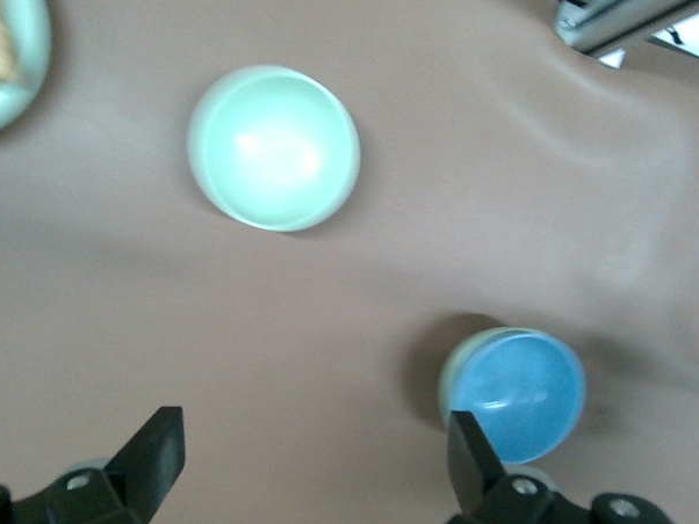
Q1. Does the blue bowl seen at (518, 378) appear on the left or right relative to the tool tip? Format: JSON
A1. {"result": "right"}

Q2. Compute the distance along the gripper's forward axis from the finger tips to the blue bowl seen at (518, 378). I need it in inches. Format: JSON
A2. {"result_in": 11.2}

